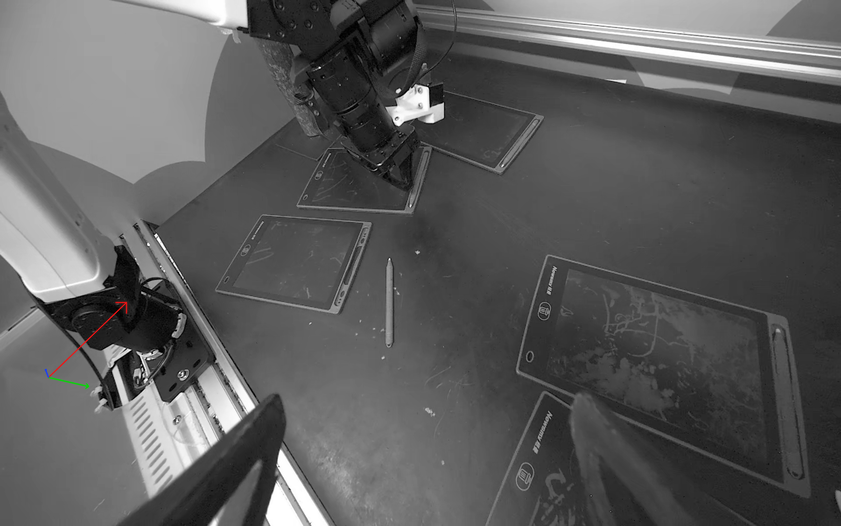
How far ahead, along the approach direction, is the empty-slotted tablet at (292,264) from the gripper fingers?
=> 33.6 centimetres
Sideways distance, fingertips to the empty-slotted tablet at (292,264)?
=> left 20.5 centimetres
